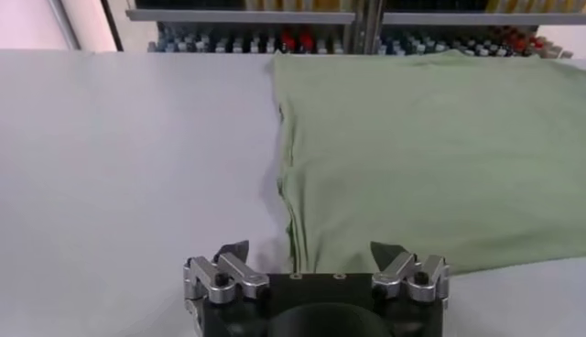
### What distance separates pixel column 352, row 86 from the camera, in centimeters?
Maybe 48.1 centimeters.

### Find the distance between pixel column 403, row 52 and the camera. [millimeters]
Approximately 1281 millimeters.

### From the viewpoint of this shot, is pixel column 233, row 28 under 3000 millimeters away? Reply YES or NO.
YES

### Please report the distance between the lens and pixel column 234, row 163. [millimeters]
Close to 330 millimeters.

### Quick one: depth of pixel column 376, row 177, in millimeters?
Roughly 312 millimeters from the viewpoint.

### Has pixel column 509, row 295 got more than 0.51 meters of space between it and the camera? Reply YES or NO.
NO

